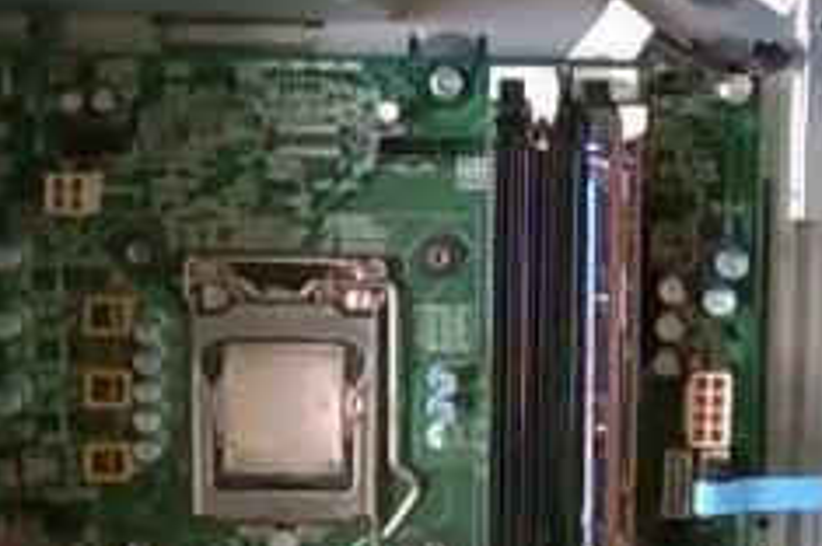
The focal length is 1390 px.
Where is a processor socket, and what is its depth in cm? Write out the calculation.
Position in the image: (292, 334)
Opposite edges: (288, 260), (288, 523)
Span in pixels = 523 - 260 = 263 px
Real span ~ 6.6 cm
Depth = focal length * real span / span in pixels = 1390 * 6.6 / 263 = 34.9 cm
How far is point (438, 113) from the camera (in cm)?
34.6
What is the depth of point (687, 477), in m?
0.344
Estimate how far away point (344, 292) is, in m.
0.343
